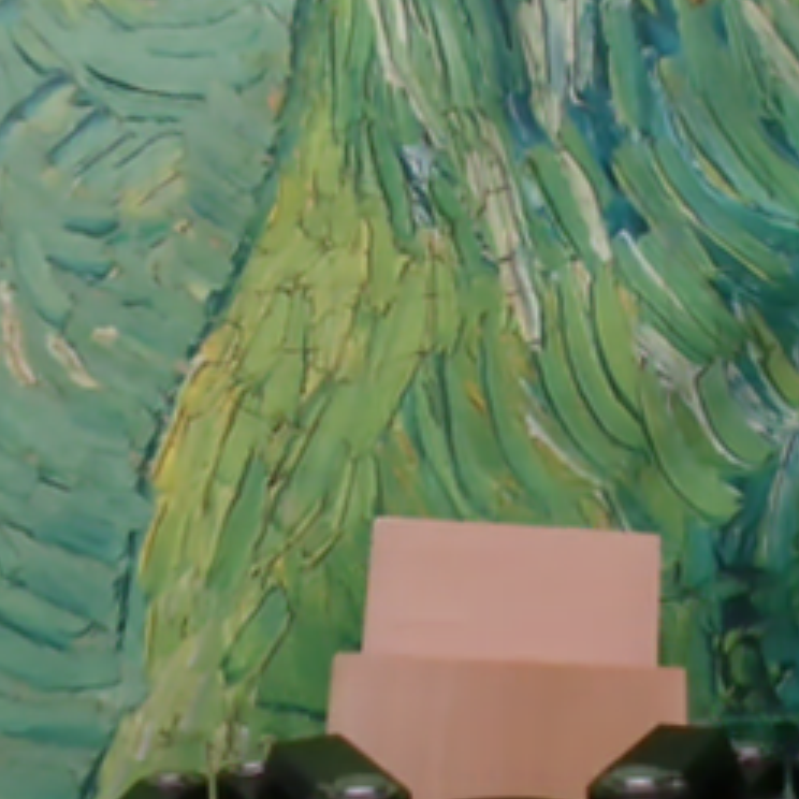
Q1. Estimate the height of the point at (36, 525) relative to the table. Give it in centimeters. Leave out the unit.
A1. 0.0

